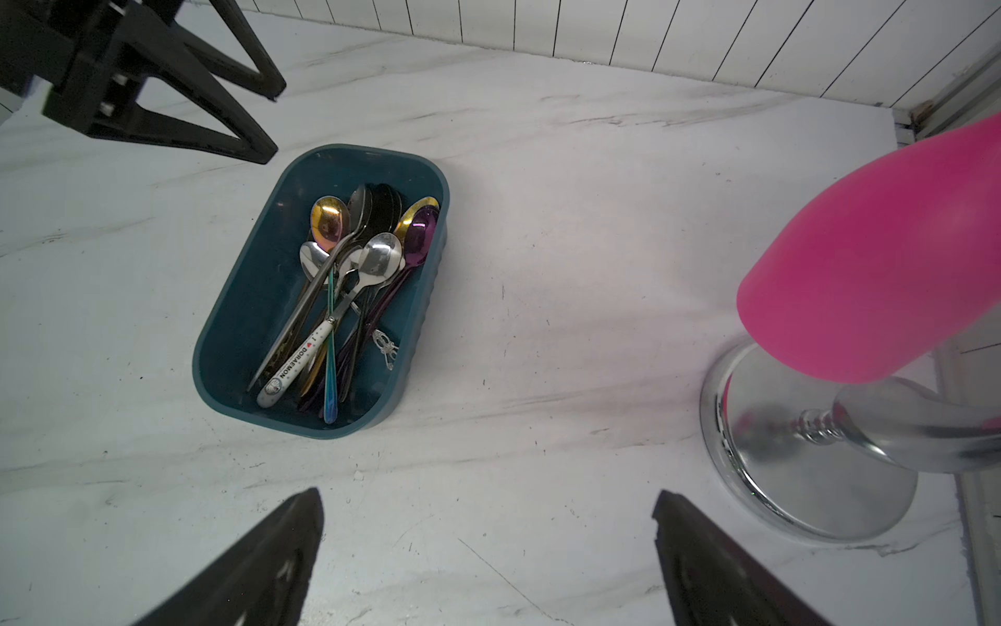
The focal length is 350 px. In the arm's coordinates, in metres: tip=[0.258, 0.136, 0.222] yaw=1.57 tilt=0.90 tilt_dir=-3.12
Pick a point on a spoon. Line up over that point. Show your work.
Spoon: pixel (328, 216)
Spot straight below the gripper: (493, 496)
Error right in the picture ≈ -0.160 m
Error up in the picture ≈ 0.229 m
Picture right, in the arm's axes = (cos(yaw), sin(yaw)) = (cos(1.57), sin(1.57)) = (0.001, 1.000)
Picture up, in the arm's axes = (-sin(yaw), cos(yaw)) = (-1.000, 0.001)
Move = error right · picture right + error up · picture up = -0.160 · (0.001, 1.000) + 0.229 · (-1.000, 0.001) = (-0.229, -0.160) m
Goal = tip + move = (0.258, 0.136) + (-0.229, -0.160) = (0.029, -0.024) m
Length of the move = √((-0.229)² + (-0.160)²) = 0.279 m
Lined up before the move (within 0.02 m)? 0.279 ≥ 0.02, so no
